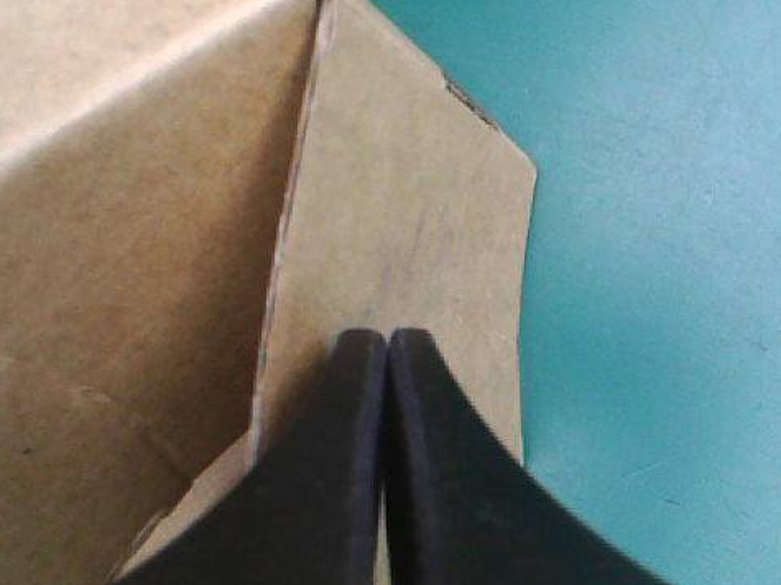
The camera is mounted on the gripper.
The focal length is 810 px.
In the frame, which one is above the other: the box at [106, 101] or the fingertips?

The box at [106, 101] appears above the fingertips in the frame.

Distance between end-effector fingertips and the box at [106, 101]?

Something like 60 mm.

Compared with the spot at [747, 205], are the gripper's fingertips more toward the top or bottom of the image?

The gripper's fingertips are nearer the bottom of the image than the spot at [747, 205].

